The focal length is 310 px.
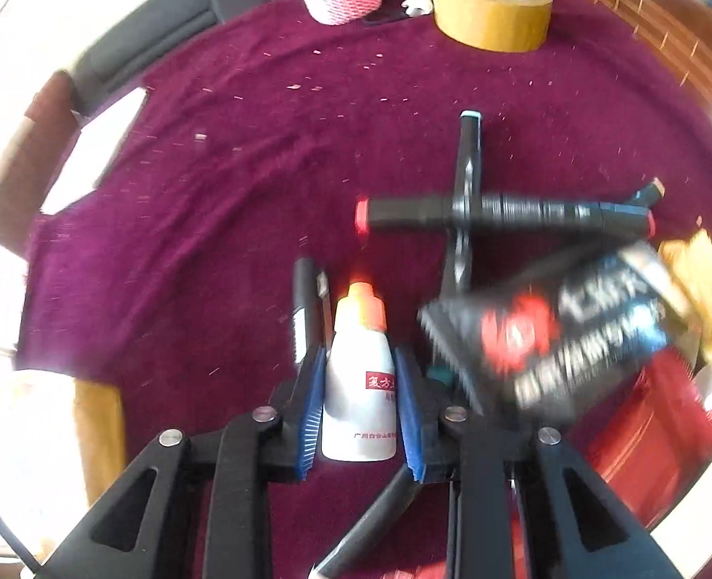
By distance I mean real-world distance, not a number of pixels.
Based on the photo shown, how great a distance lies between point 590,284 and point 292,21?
397 millimetres

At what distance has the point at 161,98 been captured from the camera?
0.289 meters

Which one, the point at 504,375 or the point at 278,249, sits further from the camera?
the point at 278,249

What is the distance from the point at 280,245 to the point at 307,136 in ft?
0.274

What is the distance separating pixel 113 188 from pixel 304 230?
267 millimetres

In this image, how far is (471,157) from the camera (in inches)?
5.40

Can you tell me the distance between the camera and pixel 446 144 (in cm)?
16.7

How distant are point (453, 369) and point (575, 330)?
45mm

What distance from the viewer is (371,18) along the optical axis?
22.8 cm

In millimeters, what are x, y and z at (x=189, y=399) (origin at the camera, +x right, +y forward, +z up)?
(-100, 161, -67)

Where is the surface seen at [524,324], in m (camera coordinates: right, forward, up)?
(0.057, 0.094, -0.012)

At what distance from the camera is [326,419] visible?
0.350 feet

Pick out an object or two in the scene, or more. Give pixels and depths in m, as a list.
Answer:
- markers [500, 213]: 0.117 m

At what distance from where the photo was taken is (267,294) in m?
0.167

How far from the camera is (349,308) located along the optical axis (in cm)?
12.7

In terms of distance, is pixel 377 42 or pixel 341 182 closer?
pixel 341 182

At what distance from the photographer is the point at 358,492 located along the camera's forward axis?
125mm

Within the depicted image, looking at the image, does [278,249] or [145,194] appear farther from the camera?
[145,194]
